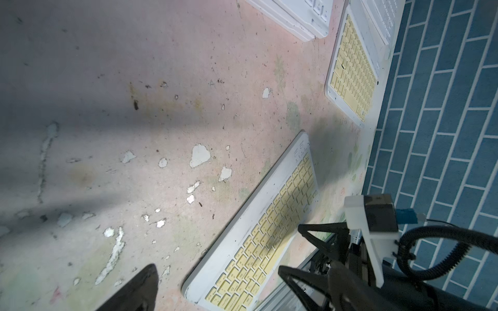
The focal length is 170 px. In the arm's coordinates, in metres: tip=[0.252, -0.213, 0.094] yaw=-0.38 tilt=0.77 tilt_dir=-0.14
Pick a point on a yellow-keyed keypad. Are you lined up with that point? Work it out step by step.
Yellow-keyed keypad: pixel (239, 283)
Spot straight below the gripper: (180, 206)
Error right in the image ≈ 0.066 m
Error up in the image ≈ -0.135 m
Image right, in the arm's axes = (cos(yaw), sin(yaw)) = (cos(-0.38), sin(-0.38)) = (0.929, -0.371)
Image up, in the arm's axes = (-sin(yaw), cos(yaw)) = (0.371, 0.929)
Move = error right · image right + error up · image up = 0.066 · (0.929, -0.371) + (-0.135) · (0.371, 0.929) = (0.011, -0.150) m
New position = tip + move = (0.252, -0.213) + (0.011, -0.150) = (0.263, -0.363) m
Length of the move = √(0.011² + (-0.150)²) = 0.150 m
Lined up (within 0.02 m)? 0.150 ≥ 0.02, so no
